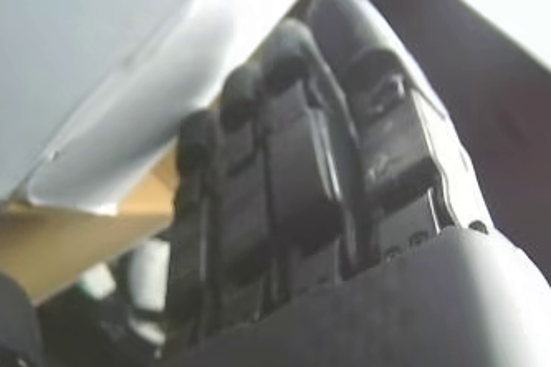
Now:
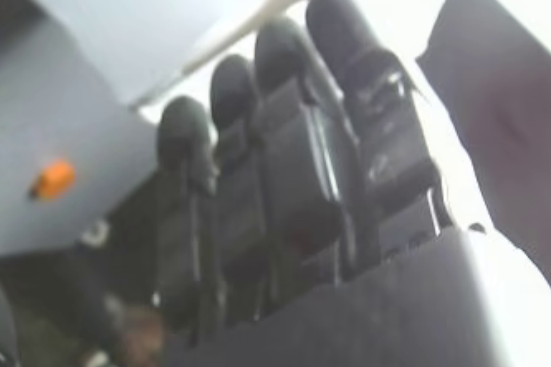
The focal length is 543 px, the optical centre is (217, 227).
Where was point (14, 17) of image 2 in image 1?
out of view
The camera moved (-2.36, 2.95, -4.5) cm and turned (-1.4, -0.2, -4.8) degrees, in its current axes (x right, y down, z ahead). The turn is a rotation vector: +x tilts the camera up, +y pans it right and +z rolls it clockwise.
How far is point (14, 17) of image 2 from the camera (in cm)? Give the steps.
Same point in image 1: out of view, so can't triangulate
Estimated depth: about 36.8 cm
